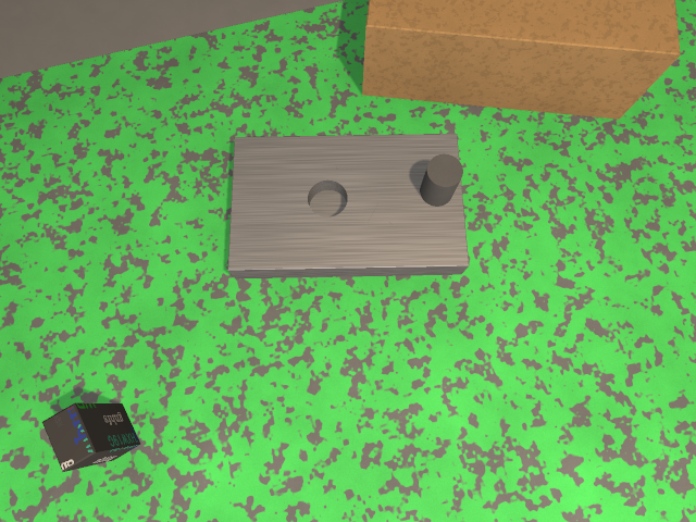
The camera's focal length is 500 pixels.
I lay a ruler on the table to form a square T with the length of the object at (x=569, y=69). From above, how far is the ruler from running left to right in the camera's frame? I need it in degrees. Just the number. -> 85
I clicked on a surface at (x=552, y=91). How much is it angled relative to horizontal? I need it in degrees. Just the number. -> 90
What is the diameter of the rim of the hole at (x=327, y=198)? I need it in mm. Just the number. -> 27
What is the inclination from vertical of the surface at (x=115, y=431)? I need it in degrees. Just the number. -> 0
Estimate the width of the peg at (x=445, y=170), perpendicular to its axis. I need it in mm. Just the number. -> 22
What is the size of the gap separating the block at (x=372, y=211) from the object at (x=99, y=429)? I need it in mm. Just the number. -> 106
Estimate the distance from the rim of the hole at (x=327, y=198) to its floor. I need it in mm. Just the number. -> 16
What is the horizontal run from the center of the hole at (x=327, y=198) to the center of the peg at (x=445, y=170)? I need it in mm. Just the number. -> 74
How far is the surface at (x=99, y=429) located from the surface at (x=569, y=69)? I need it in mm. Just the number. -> 364
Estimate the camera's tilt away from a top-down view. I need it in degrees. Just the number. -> 16
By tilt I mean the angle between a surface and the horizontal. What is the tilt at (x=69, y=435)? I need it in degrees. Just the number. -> 0
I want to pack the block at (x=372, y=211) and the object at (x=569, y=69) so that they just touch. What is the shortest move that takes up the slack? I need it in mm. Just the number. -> 39
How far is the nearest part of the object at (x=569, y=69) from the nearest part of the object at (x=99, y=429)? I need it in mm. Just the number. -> 277
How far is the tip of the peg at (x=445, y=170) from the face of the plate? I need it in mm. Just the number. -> 31
